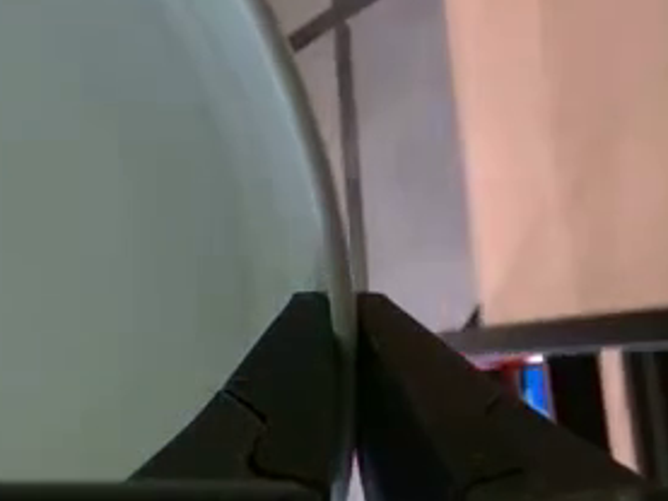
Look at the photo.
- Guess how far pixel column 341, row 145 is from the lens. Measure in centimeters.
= 214.7
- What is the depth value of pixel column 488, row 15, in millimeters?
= 325
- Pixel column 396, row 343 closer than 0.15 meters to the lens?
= Yes.
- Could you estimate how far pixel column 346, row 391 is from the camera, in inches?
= 3.6
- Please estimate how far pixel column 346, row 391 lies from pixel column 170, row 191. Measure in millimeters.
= 46
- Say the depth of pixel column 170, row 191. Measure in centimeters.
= 11.8
